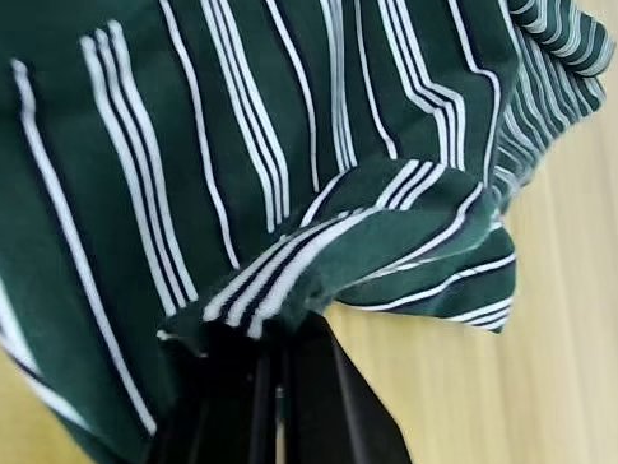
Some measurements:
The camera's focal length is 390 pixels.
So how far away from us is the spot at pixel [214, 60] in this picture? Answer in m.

0.132

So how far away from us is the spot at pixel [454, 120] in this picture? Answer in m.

0.194

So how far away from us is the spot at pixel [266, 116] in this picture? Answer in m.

0.142

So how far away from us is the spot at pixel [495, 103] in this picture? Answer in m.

0.211

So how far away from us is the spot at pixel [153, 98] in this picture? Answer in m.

0.118

